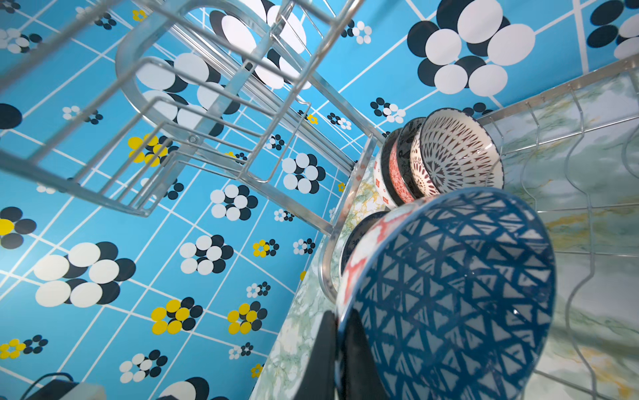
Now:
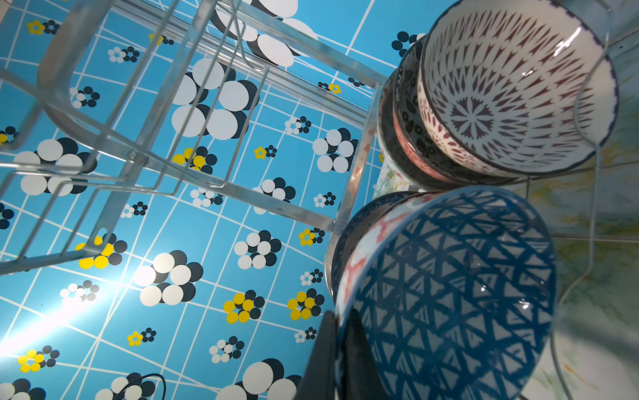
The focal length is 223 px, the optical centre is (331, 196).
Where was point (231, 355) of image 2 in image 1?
[147, 373]
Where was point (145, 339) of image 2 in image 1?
[28, 350]
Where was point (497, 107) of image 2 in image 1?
[447, 171]
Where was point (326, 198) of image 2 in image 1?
[287, 213]
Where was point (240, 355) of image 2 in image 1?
[160, 373]
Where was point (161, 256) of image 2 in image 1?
[84, 246]
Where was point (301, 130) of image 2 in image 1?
[273, 146]
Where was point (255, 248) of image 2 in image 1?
[203, 252]
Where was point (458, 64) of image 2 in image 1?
[430, 140]
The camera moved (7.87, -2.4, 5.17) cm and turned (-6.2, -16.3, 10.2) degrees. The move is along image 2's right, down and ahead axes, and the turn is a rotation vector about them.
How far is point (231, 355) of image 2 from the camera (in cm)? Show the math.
Same point in image 1: (147, 373)
Lens distortion: small, but non-square pixels can throw off triangulation
Depth by eye ~ 59.7 cm
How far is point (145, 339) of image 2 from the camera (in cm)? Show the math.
Same point in image 1: (28, 350)
Lens distortion: small, but non-square pixels can throw off triangulation
Depth by eye ~ 56.0 cm
